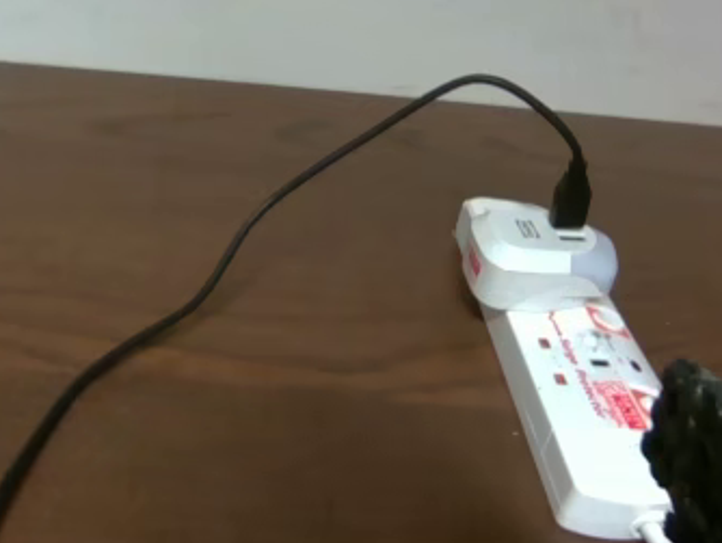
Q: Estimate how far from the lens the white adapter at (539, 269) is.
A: ~0.327 m
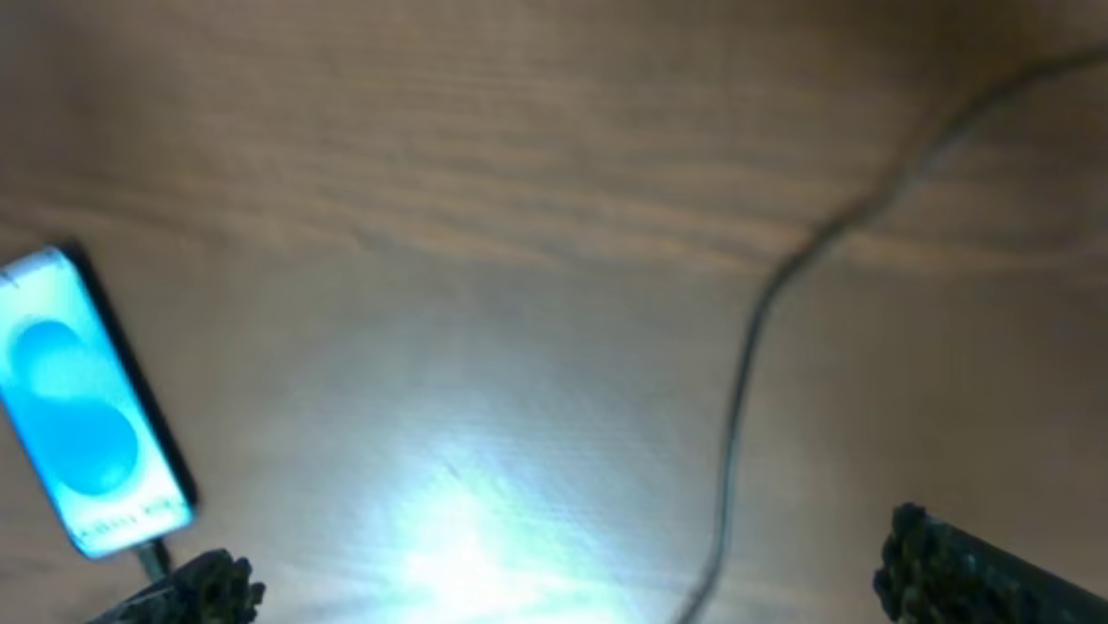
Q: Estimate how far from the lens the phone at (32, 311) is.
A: ~0.330 m
